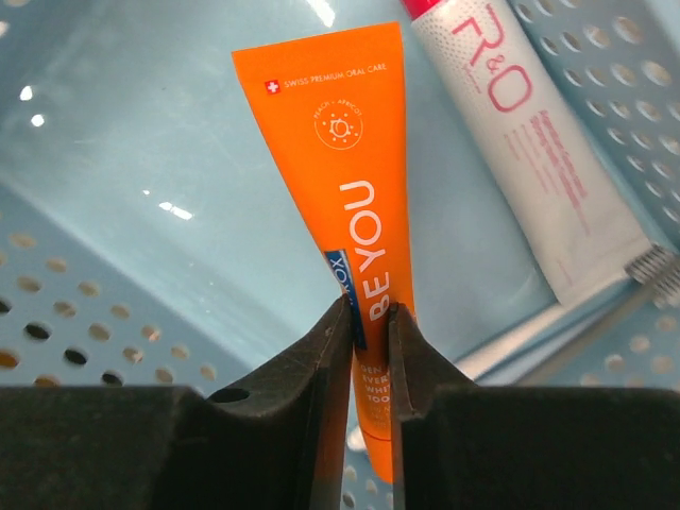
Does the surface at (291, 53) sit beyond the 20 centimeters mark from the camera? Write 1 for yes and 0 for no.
0
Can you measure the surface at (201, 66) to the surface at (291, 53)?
8.1 centimeters.
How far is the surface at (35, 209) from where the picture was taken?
20.7 centimeters.
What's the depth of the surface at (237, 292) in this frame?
22.0 centimeters.
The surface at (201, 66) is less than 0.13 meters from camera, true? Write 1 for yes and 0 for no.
0
